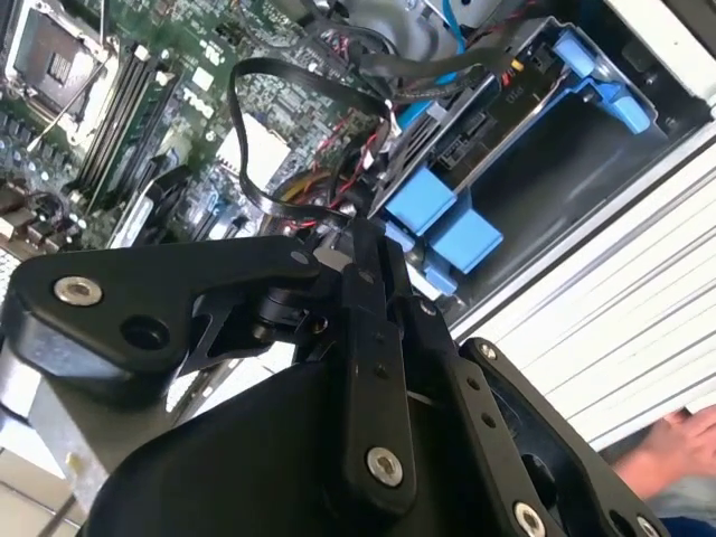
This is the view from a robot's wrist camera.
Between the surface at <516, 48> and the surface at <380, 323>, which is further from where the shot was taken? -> The surface at <516, 48>
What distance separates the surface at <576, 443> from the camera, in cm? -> Roughly 9.6 cm
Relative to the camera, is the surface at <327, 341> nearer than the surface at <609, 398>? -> Yep
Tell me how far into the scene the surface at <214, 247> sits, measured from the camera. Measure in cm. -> Roughly 10.0 cm
